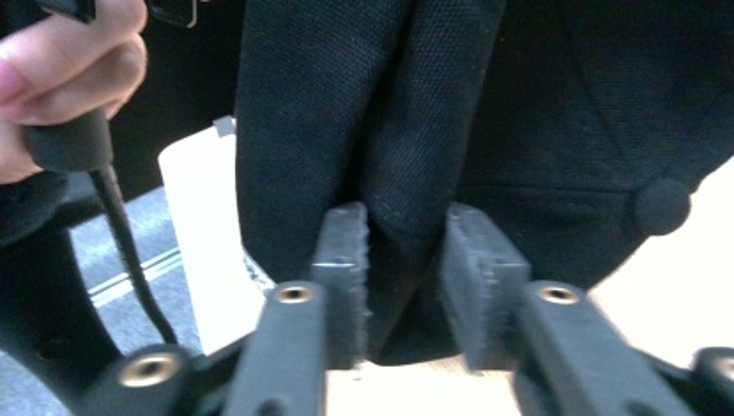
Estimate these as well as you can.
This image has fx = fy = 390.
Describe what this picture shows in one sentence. Two dark gripper jaws close around a piece of black woven cloth, with a person's hand at the upper left and a white object partly hidden behind the cloth.
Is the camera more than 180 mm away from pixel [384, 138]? no
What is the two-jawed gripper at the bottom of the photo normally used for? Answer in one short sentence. It is used to grasp and hold objects.
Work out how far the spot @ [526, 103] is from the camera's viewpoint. roughly 140 mm
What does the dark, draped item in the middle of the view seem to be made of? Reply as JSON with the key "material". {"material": "fabric"}
